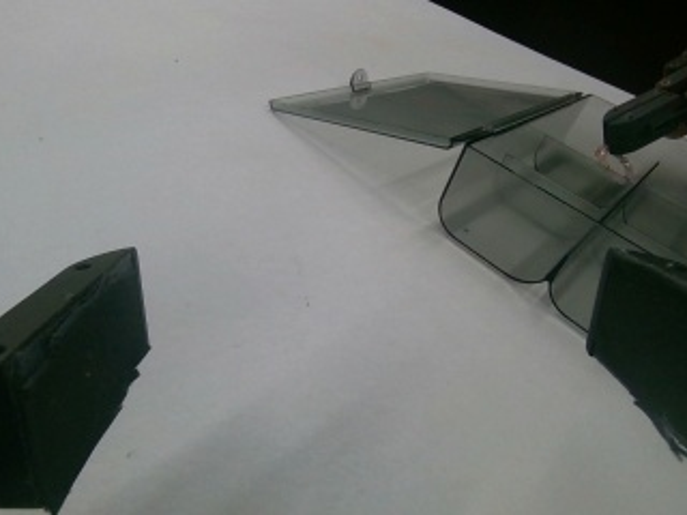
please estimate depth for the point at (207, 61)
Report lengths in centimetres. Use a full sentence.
Along the camera's viewing axis, the point at (207, 61) is 31.3cm out.
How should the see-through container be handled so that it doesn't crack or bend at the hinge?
Gently, without forcing the lid
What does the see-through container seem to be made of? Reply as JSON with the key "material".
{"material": "plastic"}
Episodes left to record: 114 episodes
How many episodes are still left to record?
114 episodes
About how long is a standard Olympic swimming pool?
50 metres
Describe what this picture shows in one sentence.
A see-through grey compartment container with an open lid sits on a white surface, with dark gripper fingers at the left and right edges and another dark gripper reaching over the container.
